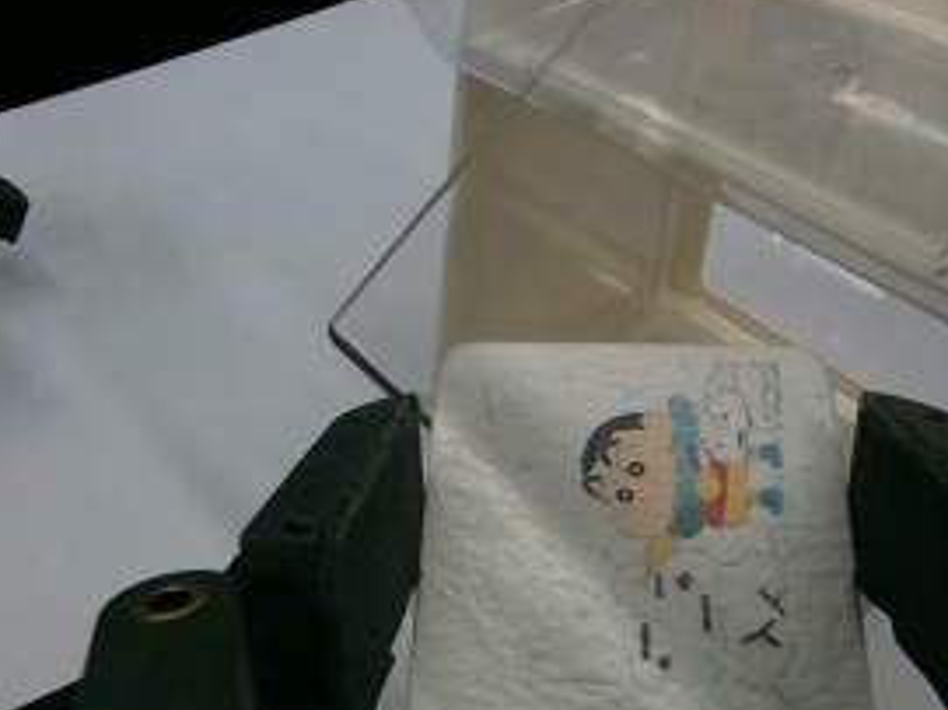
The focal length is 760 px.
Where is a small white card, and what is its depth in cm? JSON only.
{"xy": [638, 617], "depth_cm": 8.4}
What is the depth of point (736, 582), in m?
0.085
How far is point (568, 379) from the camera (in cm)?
9.6
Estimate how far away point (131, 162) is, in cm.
37.1
